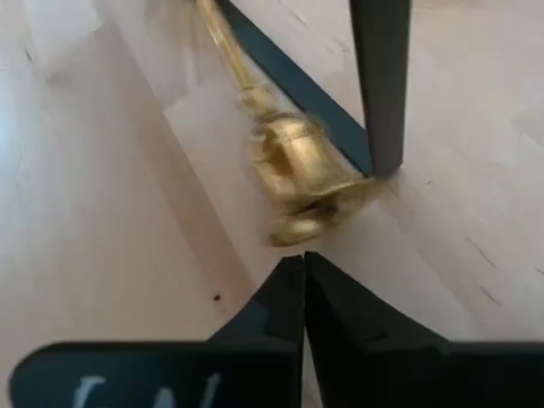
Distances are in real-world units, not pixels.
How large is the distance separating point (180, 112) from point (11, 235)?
0.289 feet

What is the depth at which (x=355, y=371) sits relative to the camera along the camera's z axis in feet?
0.20

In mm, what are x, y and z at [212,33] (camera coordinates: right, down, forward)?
(-26, -74, 160)

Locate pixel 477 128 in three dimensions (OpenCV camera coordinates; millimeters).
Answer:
(63, -23, 112)

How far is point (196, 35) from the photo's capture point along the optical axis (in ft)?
0.54

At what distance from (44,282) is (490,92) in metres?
0.17

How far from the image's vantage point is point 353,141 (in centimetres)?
12.1

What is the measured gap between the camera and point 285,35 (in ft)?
0.49

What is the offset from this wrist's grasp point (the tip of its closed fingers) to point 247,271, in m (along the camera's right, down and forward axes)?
(-0.018, 0.001, 0.007)

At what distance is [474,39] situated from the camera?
124 mm

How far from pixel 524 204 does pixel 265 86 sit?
9.4 cm

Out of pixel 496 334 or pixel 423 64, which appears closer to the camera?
pixel 496 334

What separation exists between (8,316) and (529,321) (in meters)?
0.17

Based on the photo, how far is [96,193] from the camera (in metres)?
0.15

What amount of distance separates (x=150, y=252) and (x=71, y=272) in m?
0.03

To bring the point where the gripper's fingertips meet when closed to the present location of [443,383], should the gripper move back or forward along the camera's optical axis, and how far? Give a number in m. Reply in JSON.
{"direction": "back", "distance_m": 0.073}

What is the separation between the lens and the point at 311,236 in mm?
111

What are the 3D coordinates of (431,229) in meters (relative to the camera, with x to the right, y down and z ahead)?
(0.046, 0.007, 0.105)

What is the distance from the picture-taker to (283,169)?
112mm

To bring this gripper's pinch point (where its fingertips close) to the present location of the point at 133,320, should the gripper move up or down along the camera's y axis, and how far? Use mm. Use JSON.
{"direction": "down", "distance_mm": 19}

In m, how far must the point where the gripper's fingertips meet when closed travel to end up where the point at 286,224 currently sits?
0.01

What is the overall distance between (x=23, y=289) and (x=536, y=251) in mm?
172

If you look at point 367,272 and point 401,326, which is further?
point 367,272

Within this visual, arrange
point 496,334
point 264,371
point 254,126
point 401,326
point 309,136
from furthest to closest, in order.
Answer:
point 254,126, point 309,136, point 496,334, point 401,326, point 264,371

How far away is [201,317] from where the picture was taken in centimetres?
11.4

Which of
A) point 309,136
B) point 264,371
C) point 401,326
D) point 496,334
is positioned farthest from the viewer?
point 309,136

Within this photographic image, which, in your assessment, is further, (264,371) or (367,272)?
(367,272)
